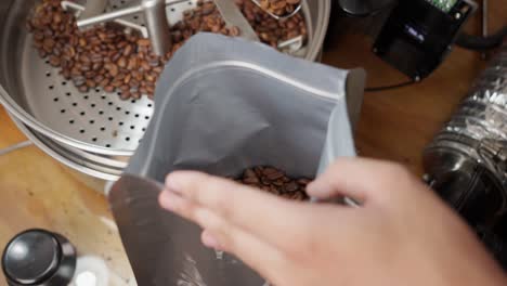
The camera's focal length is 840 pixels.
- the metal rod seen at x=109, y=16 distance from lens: 717 mm
